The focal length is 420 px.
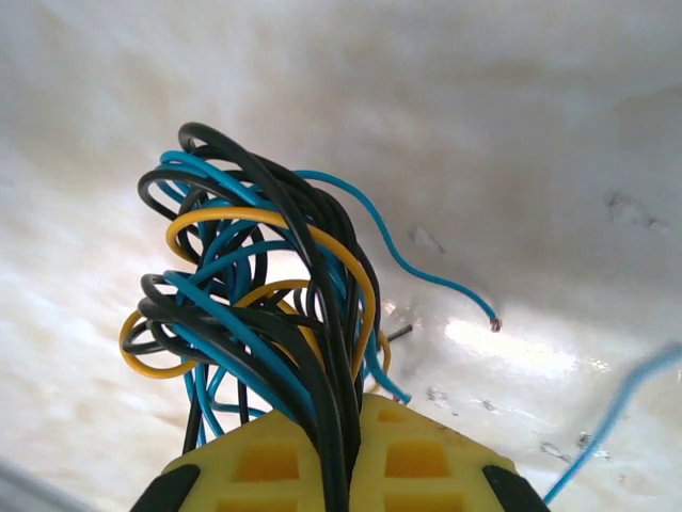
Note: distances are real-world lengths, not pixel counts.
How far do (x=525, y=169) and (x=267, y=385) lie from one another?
86 millimetres

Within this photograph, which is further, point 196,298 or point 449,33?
point 449,33

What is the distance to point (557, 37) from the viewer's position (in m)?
0.100

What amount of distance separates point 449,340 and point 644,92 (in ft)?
0.267

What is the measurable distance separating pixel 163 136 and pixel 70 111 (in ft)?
0.138

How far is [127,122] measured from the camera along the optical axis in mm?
147

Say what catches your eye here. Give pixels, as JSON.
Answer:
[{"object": "cables", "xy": [266, 309]}]

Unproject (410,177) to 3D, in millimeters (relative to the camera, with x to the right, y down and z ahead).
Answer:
(20, -22, 120)

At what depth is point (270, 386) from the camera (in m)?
0.066

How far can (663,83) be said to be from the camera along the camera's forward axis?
0.095 m

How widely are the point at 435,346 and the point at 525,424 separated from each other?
1.46 inches

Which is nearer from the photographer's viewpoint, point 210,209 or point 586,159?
point 210,209

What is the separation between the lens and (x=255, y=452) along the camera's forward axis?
0.228 feet

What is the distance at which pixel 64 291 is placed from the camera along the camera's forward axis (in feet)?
0.603

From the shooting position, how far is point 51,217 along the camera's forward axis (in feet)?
0.567

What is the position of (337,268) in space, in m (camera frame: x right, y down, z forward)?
(-0.001, 0.002, 0.083)

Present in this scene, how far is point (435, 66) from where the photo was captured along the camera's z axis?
0.110 metres

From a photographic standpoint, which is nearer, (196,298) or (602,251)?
(196,298)
